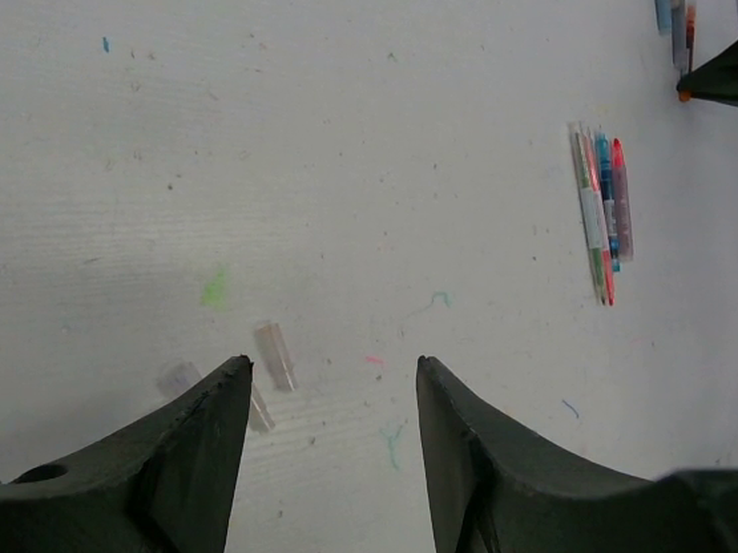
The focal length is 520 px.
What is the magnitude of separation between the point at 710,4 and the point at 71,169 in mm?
708

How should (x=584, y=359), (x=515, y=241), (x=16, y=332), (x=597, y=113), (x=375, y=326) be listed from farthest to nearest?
(x=597, y=113)
(x=584, y=359)
(x=515, y=241)
(x=375, y=326)
(x=16, y=332)

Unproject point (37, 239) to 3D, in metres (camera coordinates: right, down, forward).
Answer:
(-0.127, -0.014, 0.196)

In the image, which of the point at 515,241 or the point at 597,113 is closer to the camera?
the point at 515,241

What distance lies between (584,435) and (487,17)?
0.313 meters

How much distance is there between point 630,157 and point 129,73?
419 mm

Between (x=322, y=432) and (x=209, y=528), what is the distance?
6.39 inches

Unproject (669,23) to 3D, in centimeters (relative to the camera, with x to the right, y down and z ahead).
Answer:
(30.4, -25.7, 52.1)

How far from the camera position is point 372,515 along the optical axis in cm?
27.6

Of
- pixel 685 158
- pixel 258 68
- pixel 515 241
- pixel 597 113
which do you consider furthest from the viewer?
pixel 685 158

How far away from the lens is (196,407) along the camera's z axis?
101 mm

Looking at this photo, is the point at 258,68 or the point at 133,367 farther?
the point at 258,68

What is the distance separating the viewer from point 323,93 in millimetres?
278

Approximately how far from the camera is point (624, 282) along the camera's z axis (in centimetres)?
44.1

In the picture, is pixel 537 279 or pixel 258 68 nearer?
pixel 258 68

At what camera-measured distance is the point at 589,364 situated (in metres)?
0.402

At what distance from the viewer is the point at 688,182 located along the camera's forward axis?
53.0 centimetres

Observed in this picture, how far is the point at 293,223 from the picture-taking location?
0.261 metres

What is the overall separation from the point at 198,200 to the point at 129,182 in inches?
1.17

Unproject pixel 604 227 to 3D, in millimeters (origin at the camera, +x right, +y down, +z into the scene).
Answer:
(187, -39, 412)

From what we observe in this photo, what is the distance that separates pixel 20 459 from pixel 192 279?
0.092 meters

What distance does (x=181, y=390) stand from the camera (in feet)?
0.732

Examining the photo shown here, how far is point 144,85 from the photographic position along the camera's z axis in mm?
224
